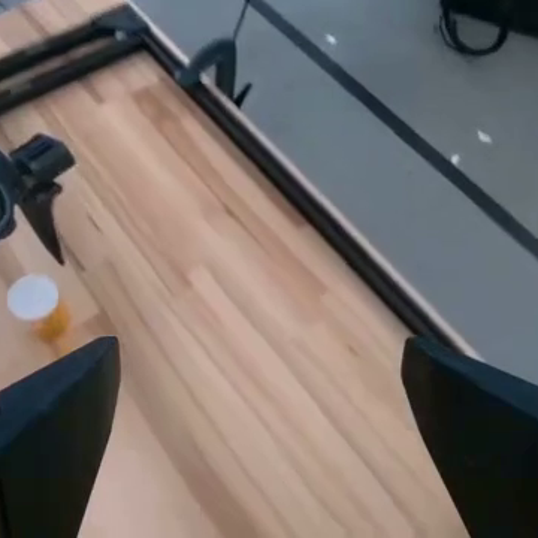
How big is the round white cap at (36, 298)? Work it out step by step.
Actual size ≈ 4.4 cm
Endpoints: (8, 298), (57, 298)
Apparent size = 57 - 8 = 49 px
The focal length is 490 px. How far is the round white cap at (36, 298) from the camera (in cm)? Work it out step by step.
Depth = focal length × actual size / apparent size = 490 × 4.4 / 49 = 44.0 cm
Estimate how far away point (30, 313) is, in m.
0.434
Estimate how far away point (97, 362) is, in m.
0.089
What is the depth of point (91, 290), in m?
0.519
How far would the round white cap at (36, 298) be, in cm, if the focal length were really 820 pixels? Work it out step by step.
Depth = focal length × actual size / apparent size = 820 × 4.4 / 49 = 73.6 cm
